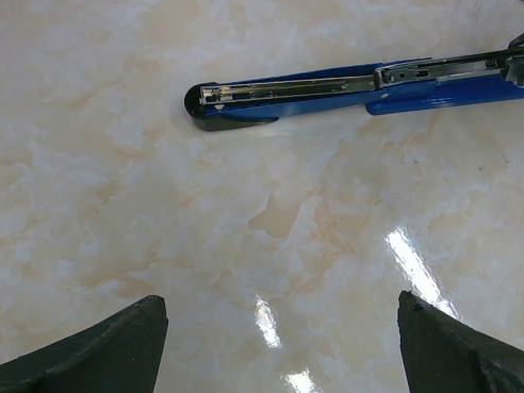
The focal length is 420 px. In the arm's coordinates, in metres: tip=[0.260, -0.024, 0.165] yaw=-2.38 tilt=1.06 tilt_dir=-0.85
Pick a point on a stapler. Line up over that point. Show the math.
Stapler: at (410, 85)
Where the gripper would land: (267, 318)
Error right in the image ≈ 0.105 m
Error up in the image ≈ 0.168 m
Image right, in the arm's axes = (cos(yaw), sin(yaw)) = (cos(-2.38), sin(-2.38)) = (-0.724, -0.690)
Image up, in the arm's axes = (-sin(yaw), cos(yaw)) = (0.690, -0.724)
Move = error right × image right + error up × image up = 0.105 × (-0.724, -0.690) + 0.168 × (0.690, -0.724) = (0.040, -0.194) m
Goal = tip + move = (0.260, -0.024) + (0.040, -0.194) = (0.300, -0.218) m
Distance to move = √(0.040² + (-0.194)²) = 0.198 m
Lined up to begin with (within 0.02 m)? 0.198 ≥ 0.02, so no
